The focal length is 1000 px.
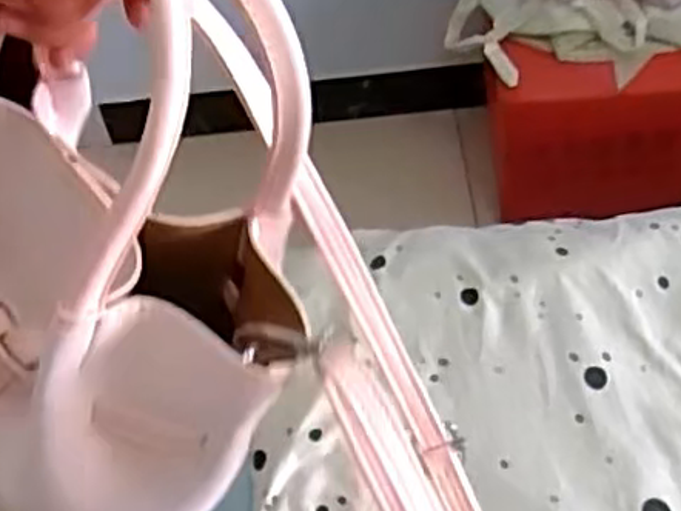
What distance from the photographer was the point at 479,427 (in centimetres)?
80.4

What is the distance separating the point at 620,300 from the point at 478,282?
120 millimetres

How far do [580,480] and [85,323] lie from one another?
528 millimetres

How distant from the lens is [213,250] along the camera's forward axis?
418mm

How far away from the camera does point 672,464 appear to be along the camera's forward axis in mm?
776

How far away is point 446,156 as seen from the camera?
1.705 metres

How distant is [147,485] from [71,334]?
0.087 meters

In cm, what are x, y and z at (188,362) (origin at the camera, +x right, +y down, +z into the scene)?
(-5.4, 3.8, 35.6)

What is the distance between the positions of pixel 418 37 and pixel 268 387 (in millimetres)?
1240

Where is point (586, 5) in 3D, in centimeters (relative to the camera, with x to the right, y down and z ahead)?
(31.6, -32.2, 128.4)

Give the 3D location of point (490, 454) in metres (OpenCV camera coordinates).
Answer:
(0.119, 0.158, 0.791)

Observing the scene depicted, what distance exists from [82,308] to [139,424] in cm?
6.0

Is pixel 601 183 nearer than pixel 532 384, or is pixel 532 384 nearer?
pixel 532 384

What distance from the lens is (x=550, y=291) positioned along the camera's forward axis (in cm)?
84.3

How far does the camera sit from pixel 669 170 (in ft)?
4.597

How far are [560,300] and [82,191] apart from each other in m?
0.531

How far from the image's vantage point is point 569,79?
131.7 centimetres

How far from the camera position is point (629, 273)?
2.781 ft

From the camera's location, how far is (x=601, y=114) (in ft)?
4.380
